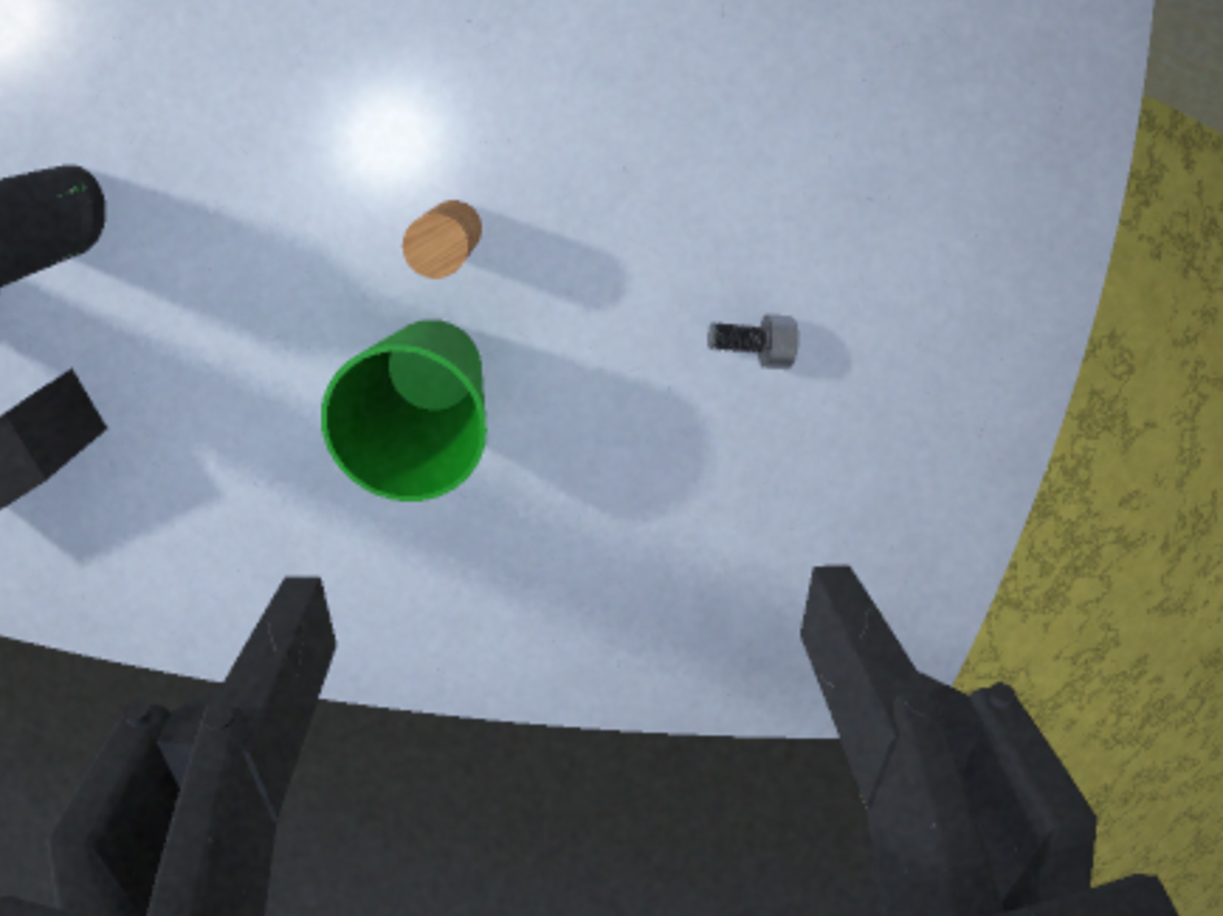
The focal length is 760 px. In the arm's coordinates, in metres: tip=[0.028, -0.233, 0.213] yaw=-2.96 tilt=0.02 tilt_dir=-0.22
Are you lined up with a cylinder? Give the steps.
Cylinder: pixel (441, 240)
Going straight down, the gripper lands at: (571, 280)
Error right in the picture ≈ -0.060 m
Error up in the picture ≈ 0.033 m
Picture right, in the arm's axes = (cos(yaw), sin(yaw)) = (cos(-2.96), sin(-2.96)) = (-0.984, -0.181)
Picture up, in the arm's axes = (-sin(yaw), cos(yaw)) = (0.181, -0.984)
Move = error right × picture right + error up × picture up = -0.060 × (-0.984, -0.181) + 0.033 × (0.181, -0.984) = (0.065, -0.022) m
Goal = tip + move = (0.028, -0.233) + (0.065, -0.022) = (0.093, -0.255) m
Length of the move = √(0.065² + (-0.022)²) = 0.069 m
Lined up (within 0.02 m)? 0.069 ≥ 0.02, so no
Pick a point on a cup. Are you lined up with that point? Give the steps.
Cup: pixel (410, 412)
Going straight down, the gripper lands at: (571, 280)
Error right in the picture ≈ -0.093 m
Error up in the picture ≈ -0.071 m
Picture right, in the arm's axes = (cos(yaw), sin(yaw)) = (cos(-2.96), sin(-2.96)) = (-0.984, -0.181)
Picture up, in the arm's axes = (-sin(yaw), cos(yaw)) = (0.181, -0.984)
Move = error right × picture right + error up × picture up = -0.093 × (-0.984, -0.181) + (-0.071) × (0.181, -0.984) = (0.079, 0.087) m
Goal = tip + move = (0.028, -0.233) + (0.079, 0.087) = (0.107, -0.146) m
Length of the move = √(0.079² + 0.087²) = 0.118 m
Lined up (within 0.02 m)? 0.118 ≥ 0.02, so no
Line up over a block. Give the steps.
Block: pixel (7, 460)
Going straight down, the gripper lands at: (571, 280)
Error right in the picture ≈ -0.342 m
Error up in the picture ≈ -0.066 m
Picture right, in the arm's axes = (cos(yaw), sin(yaw)) = (cos(-2.96), sin(-2.96)) = (-0.984, -0.181)
Picture up, in the arm's axes = (-sin(yaw), cos(yaw)) = (0.181, -0.984)
Move = error right × picture right + error up × picture up = -0.342 × (-0.984, -0.181) + (-0.066) × (0.181, -0.984) = (0.325, 0.127) m
Goal = tip + move = (0.028, -0.233) + (0.325, 0.127) = (0.353, -0.106) m
Length of the move = √(0.325² + 0.127²) = 0.349 m
Lined up already (within 0.02 m)? 0.349 ≥ 0.02, so no
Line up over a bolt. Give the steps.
Bolt: pixel (759, 339)
Going straight down, the gripper lands at: (571, 280)
Error right in the picture ≈ 0.102 m
Error up in the picture ≈ -0.027 m
Picture right, in the arm's axes = (cos(yaw), sin(yaw)) = (cos(-2.96), sin(-2.96)) = (-0.984, -0.181)
Picture up, in the arm's axes = (-sin(yaw), cos(yaw)) = (0.181, -0.984)
Move = error right × picture right + error up × picture up = 0.102 × (-0.984, -0.181) + (-0.027) × (0.181, -0.984) = (-0.105, 0.008) m
Goal = tip + move = (0.028, -0.233) + (-0.105, 0.008) = (-0.077, -0.225) m
Length of the move = √((-0.105)² + 0.008²) = 0.105 m
Lined up already (within 0.02 m)? 0.105 ≥ 0.02, so no
